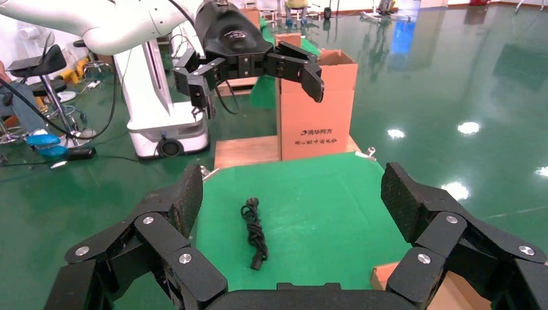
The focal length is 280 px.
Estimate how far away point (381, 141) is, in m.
2.085
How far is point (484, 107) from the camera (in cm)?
245.3
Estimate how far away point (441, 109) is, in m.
2.453
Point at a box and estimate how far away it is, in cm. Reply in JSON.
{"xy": [313, 122], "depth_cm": 159.6}
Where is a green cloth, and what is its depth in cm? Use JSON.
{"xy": [331, 232], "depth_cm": 70.6}
